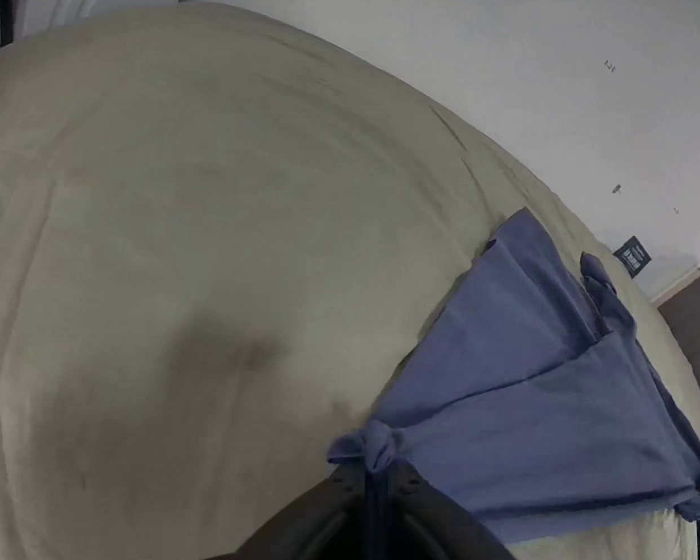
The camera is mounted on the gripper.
- How much further away from here is the surface at (x=613, y=240) than the surface at (x=136, y=196)? No need to be exact.
- 792mm
- In terms of distance to the camera, which is greater: the surface at (x=466, y=537) or the surface at (x=204, y=151)?
- The surface at (x=204, y=151)
- hey which is further back, the surface at (x=513, y=160) or the surface at (x=470, y=202)
- The surface at (x=513, y=160)
- Depth estimate for the surface at (x=296, y=143), please. No need to be exact.
- 251mm
